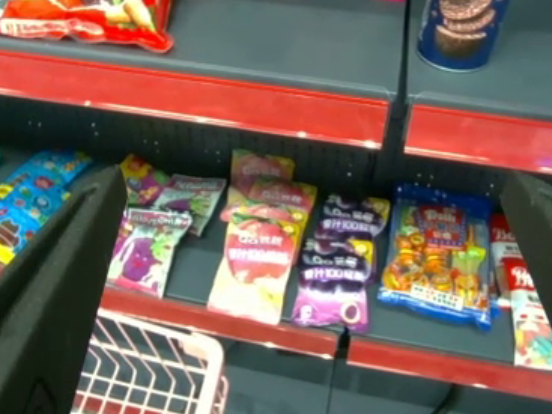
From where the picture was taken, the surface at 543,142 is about thirty-nine centimetres away.
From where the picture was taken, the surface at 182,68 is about forty-three centimetres away.
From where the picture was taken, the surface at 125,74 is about forty-three centimetres away.
